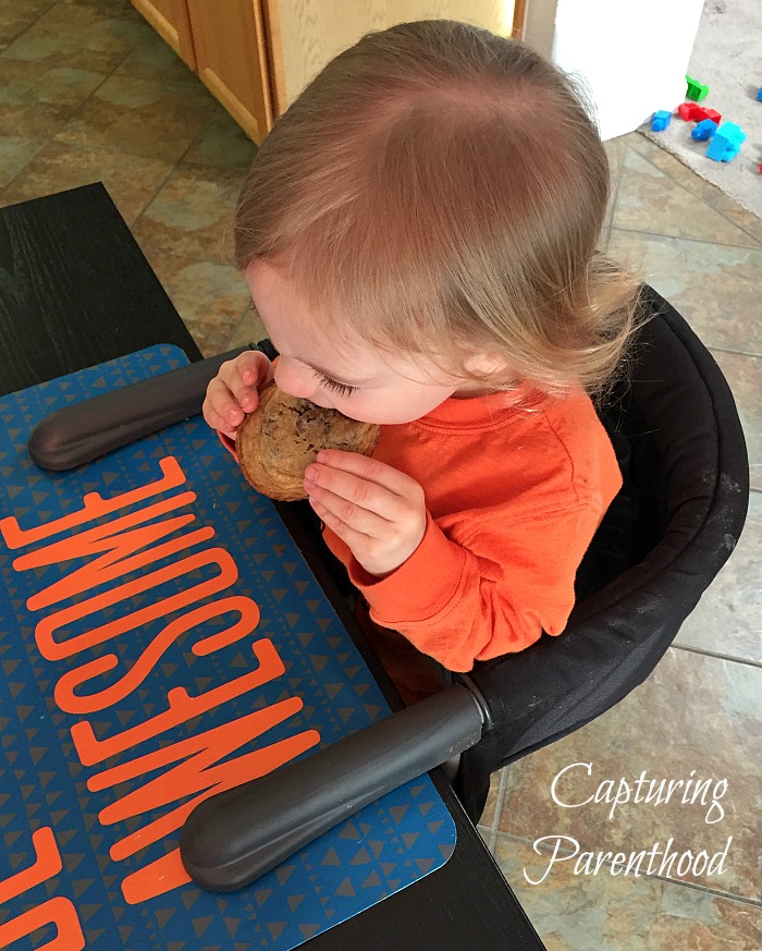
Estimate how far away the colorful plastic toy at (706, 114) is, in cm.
223.2
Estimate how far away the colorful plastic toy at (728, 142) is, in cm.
216.4
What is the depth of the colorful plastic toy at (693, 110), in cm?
226.0
